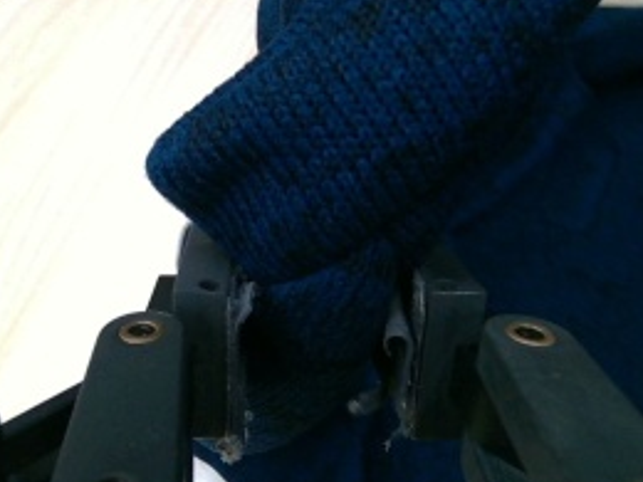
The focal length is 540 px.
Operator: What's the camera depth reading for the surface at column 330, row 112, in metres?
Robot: Close to 0.079m.
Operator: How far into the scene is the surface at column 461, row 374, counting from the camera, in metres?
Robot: It's about 0.085m away.
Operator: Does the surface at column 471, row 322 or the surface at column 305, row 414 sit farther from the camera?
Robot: The surface at column 305, row 414, it's more distant.
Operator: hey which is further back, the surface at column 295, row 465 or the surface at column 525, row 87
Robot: Probably the surface at column 295, row 465.
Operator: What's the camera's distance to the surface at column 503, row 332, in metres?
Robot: Close to 0.076m.
